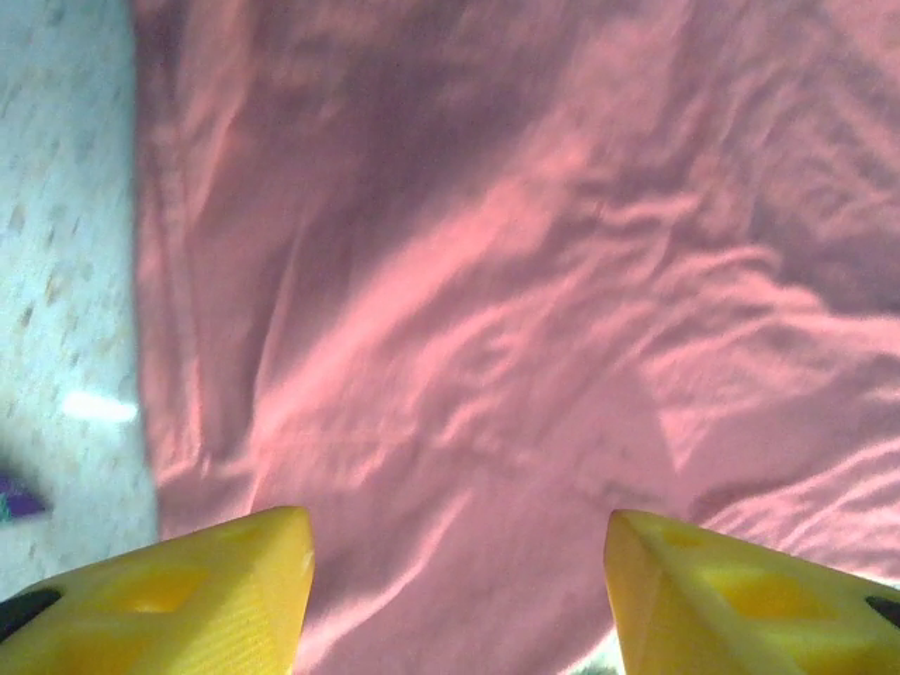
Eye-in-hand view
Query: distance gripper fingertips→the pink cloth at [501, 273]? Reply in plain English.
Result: 12.4 centimeters.
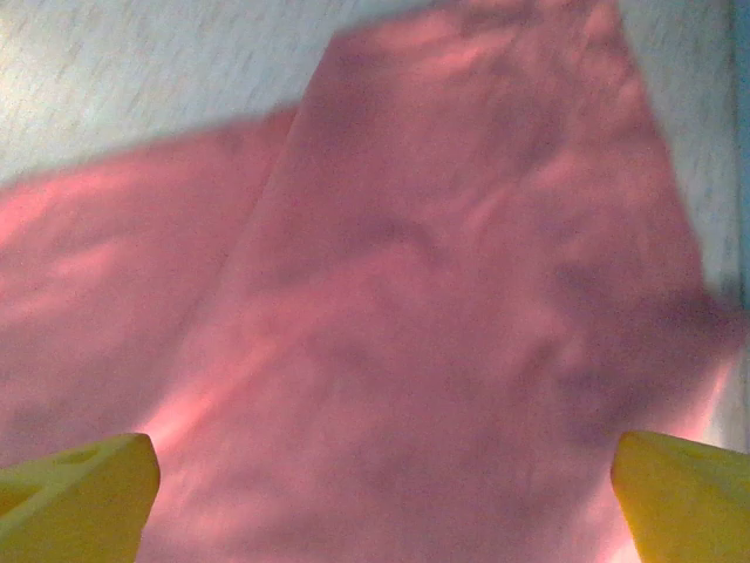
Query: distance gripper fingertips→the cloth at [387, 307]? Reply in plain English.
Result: 12.2 centimeters.
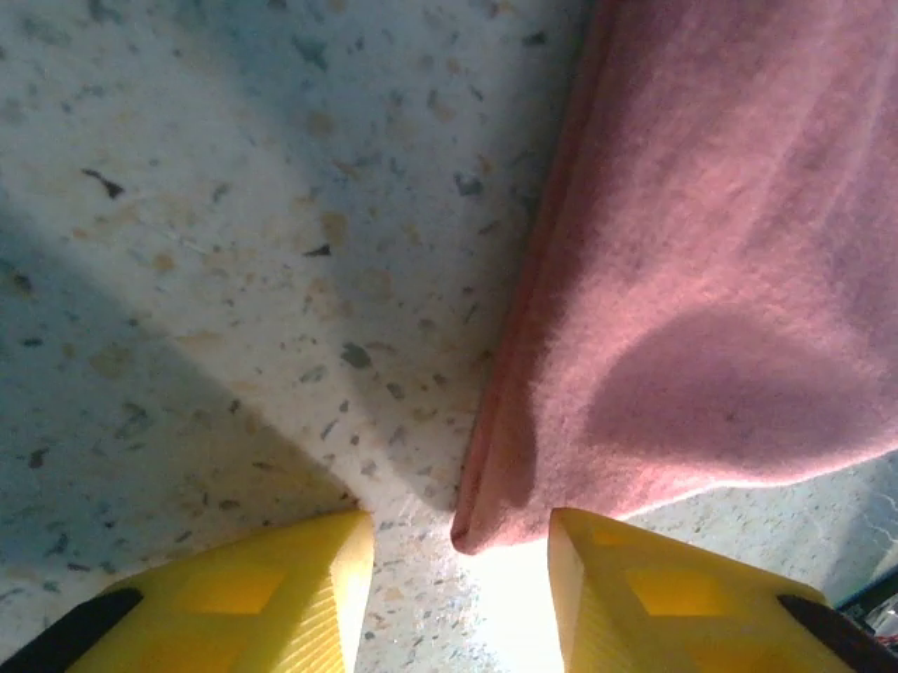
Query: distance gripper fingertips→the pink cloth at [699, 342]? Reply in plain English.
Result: 5.7 centimeters.
